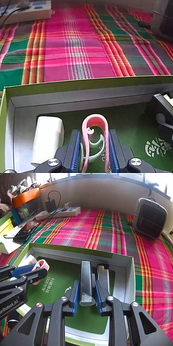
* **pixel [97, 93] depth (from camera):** 156 mm
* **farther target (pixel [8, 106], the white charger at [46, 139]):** pixel [8, 106]
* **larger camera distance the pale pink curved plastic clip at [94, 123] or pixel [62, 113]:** pixel [62, 113]
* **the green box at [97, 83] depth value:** 148 mm
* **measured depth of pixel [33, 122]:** 141 mm
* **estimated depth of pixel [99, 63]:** 214 mm
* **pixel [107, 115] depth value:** 157 mm
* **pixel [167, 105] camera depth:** 135 mm
